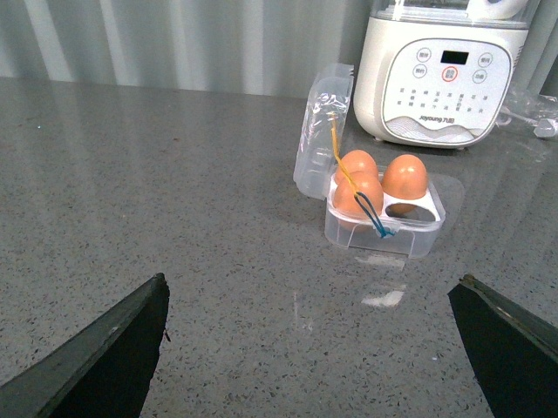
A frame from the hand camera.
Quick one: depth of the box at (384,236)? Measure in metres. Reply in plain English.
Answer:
In camera coordinates, the box at (384,236) has a depth of 0.288 m.
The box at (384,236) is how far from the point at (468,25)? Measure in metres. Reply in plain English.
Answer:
A straight line from the point at (468,25) to the box at (384,236) would be 0.316 m long.
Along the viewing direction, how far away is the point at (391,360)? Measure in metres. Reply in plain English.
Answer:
Seen from the camera, the point at (391,360) lies at a depth of 0.215 m.
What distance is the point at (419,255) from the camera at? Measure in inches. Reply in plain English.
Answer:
The range from the camera to the point at (419,255) is 11.9 in.
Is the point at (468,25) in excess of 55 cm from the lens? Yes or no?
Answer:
No
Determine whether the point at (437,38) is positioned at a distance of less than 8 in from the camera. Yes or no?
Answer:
No
